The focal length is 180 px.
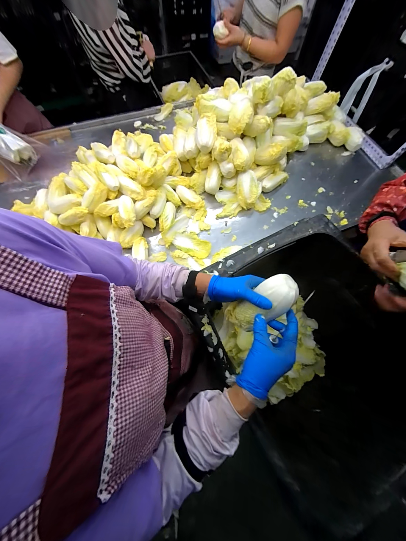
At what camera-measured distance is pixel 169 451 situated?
11.22 inches

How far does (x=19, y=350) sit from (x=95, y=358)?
0.07 metres

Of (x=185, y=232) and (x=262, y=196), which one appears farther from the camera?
(x=262, y=196)

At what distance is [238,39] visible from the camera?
1.03 meters

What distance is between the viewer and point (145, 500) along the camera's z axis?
9.37 inches

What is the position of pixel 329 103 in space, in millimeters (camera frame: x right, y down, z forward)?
(685, -901, 965)

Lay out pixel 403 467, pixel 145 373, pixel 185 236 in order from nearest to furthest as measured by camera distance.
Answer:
pixel 145 373, pixel 403 467, pixel 185 236

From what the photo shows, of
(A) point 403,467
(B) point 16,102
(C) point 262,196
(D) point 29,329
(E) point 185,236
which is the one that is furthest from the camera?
(B) point 16,102

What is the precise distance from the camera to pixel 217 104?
2.519ft

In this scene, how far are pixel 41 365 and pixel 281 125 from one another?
1.19m

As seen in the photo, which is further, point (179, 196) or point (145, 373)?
point (179, 196)

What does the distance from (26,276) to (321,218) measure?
2.557 ft

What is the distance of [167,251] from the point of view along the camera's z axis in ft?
2.47

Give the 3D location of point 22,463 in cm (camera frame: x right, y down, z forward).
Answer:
(-13.6, 14.5, 13.5)

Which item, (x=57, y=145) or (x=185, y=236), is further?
(x=57, y=145)

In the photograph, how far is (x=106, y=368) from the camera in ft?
0.68

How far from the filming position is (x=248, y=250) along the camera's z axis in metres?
0.58

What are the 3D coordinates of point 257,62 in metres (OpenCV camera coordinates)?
(0.346, -1.331, 1.146)

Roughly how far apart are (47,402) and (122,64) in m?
1.48

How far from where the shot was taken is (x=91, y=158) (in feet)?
2.64

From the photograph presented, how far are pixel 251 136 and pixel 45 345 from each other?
3.333 ft

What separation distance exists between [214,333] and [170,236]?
1.429ft

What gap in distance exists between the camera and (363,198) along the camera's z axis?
2.999 feet
